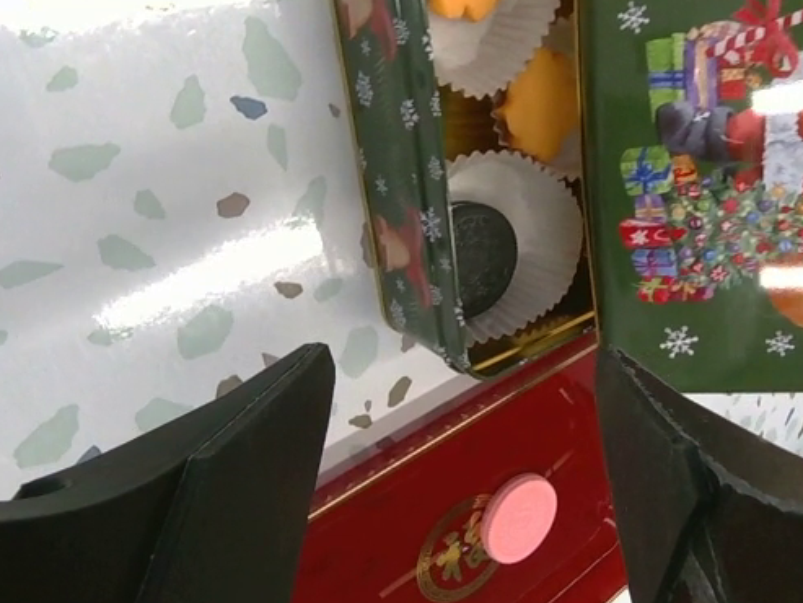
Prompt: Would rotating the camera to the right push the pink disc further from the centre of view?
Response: no

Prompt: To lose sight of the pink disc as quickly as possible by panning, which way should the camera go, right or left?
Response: left

